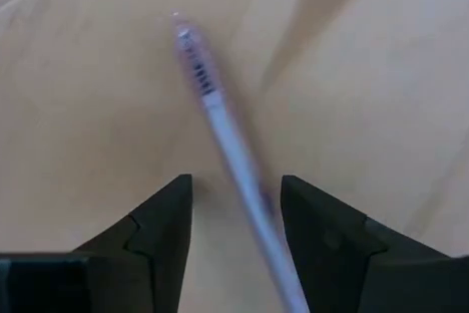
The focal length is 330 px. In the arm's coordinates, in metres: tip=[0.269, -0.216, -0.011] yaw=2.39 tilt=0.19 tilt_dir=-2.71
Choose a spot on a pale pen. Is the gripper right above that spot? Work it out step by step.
Pale pen: pixel (225, 137)
Where the gripper would land: (241, 189)
Gap right in the image ≈ -0.005 m
Gap up in the image ≈ 0.019 m
Image right, in the arm's axes = (cos(yaw), sin(yaw)) = (cos(2.39), sin(2.39)) = (-0.731, 0.683)
Image up, in the arm's axes = (-sin(yaw), cos(yaw)) = (-0.683, -0.731)
Move = gap right × image right + gap up × image up = -0.005 × (-0.731, 0.683) + 0.019 × (-0.683, -0.731) = (-0.009, -0.017) m
Goal = tip + move = (0.269, -0.216) + (-0.009, -0.017) = (0.260, -0.233) m
Distance to move = √((-0.009)² + (-0.017)²) = 0.019 m
Lined up (within 0.02 m)? 0.019 < 0.02, so yes
